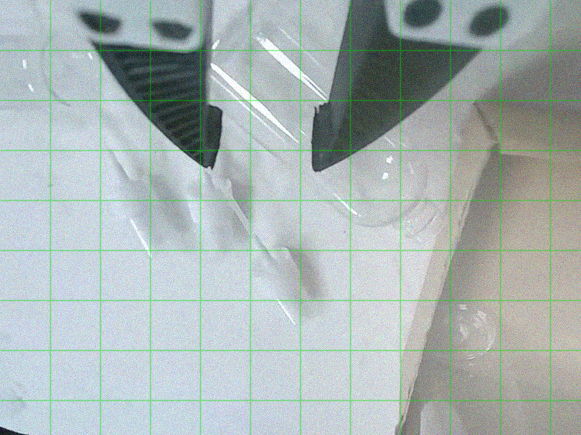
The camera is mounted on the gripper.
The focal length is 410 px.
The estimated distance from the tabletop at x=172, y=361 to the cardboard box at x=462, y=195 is 22.3 cm.
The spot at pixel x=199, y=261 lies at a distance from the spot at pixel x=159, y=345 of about 8.2 cm.
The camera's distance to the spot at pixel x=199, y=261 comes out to 23.3 cm.
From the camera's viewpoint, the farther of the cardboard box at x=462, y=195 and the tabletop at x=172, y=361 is the tabletop.
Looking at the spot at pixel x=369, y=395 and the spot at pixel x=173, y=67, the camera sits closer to the spot at pixel x=173, y=67.
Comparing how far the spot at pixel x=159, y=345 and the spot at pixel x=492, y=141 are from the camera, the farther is the spot at pixel x=159, y=345.
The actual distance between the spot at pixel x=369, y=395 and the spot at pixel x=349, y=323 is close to 5.9 cm.
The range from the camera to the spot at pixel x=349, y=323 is 23.3 cm.
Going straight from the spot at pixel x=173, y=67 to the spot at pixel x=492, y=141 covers 9.3 cm.
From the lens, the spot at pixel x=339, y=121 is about 11.0 cm away.
